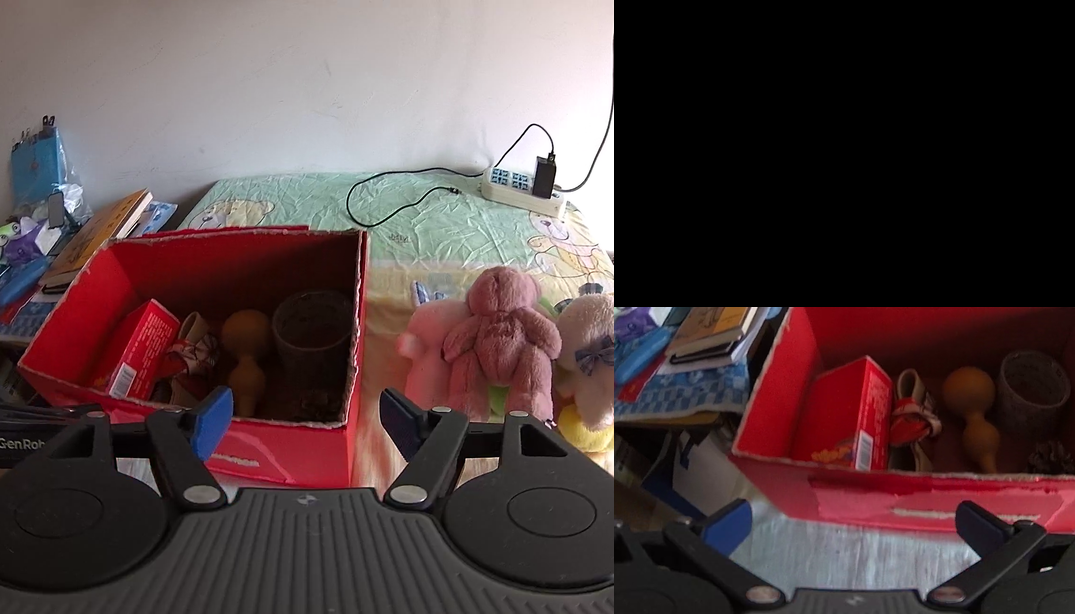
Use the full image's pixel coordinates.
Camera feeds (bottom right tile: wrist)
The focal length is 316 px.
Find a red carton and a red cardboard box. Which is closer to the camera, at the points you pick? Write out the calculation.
Red carton: pixel (847, 415), depth ≈ 27.1 cm
Red cardboard box: pixel (933, 505), depth ≈ 20.2 cm
Comparison: 20.2 < 27.1
Closer: red cardboard box
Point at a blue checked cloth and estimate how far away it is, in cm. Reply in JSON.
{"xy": [669, 394], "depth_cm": 45.3}
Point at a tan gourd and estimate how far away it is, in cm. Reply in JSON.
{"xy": [973, 407], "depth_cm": 29.4}
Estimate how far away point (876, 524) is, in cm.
26.7
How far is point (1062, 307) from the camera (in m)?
0.245
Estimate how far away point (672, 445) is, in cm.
86.1
